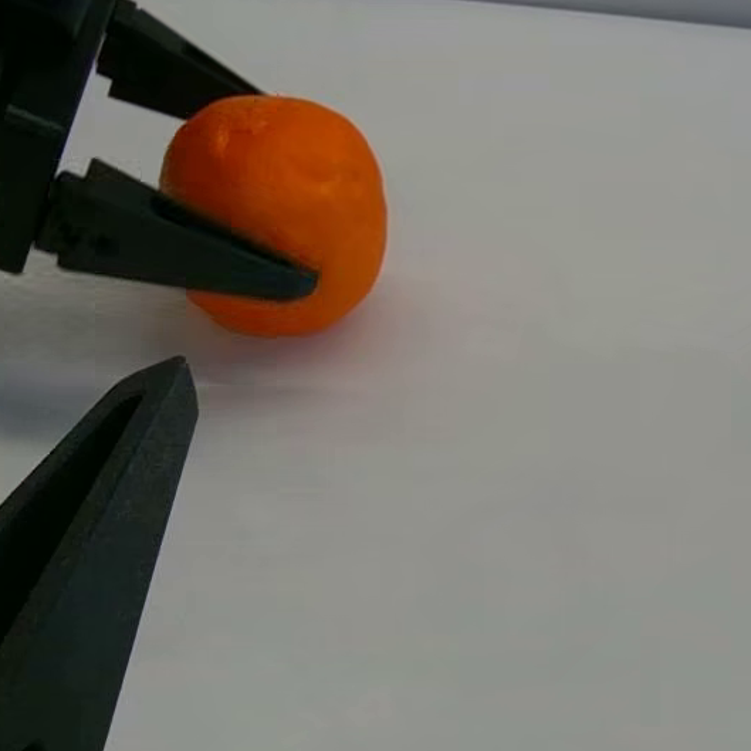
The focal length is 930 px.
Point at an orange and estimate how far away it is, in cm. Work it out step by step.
Pixel: (322, 178)
Edges: (246, 94), (312, 333)
Apparent span = √((312 - 246)² + (333 - 94)²) = 248 px
Physical span ≈ 8.4 cm
Distance = focal length × physical span / apparent span = 930 × 8.4 / 248 = 31.5 cm
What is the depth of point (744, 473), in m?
0.320
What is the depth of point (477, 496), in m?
0.308
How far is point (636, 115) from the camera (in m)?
0.505
